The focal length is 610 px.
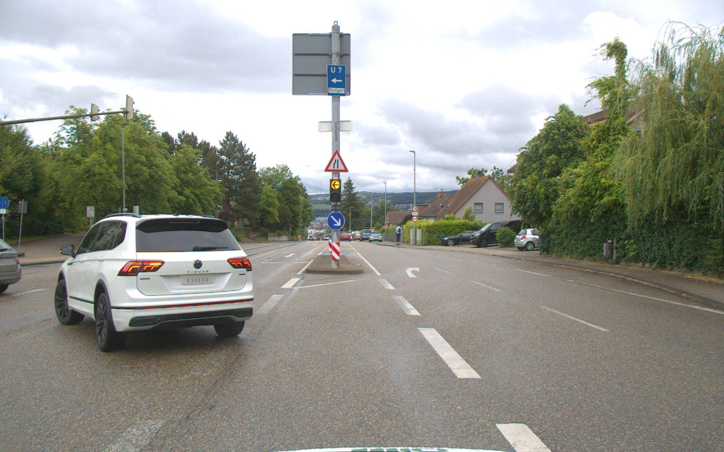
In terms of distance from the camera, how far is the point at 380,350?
24.8 ft

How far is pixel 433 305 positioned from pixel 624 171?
395 inches

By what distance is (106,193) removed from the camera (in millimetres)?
43653

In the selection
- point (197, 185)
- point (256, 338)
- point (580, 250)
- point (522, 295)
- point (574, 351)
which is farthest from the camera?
point (197, 185)

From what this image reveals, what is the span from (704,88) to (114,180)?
37.1 m

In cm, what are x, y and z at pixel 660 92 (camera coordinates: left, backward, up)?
(-911, -1894, 386)

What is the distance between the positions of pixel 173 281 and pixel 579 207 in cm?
2338

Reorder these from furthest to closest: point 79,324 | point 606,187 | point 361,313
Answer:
point 606,187
point 361,313
point 79,324

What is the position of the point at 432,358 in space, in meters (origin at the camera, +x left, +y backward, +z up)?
(-0.75, -7.01, -1.50)

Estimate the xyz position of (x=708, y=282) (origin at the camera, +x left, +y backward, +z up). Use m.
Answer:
(-9.51, -16.99, -1.61)

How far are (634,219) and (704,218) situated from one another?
5372mm

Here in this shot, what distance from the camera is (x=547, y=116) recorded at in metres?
34.7

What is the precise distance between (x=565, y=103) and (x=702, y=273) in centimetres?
1721

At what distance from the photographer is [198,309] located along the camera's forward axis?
7.00 m

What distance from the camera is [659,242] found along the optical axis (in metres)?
22.4

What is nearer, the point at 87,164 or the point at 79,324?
the point at 79,324

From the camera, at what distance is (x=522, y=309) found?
1153cm

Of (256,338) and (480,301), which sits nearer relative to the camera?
(256,338)

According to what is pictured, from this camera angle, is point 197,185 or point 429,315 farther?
point 197,185

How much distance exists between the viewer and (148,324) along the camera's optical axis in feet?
22.0

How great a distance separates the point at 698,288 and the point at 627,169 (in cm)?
535

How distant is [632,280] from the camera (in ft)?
62.4

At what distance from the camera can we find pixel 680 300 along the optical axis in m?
13.6
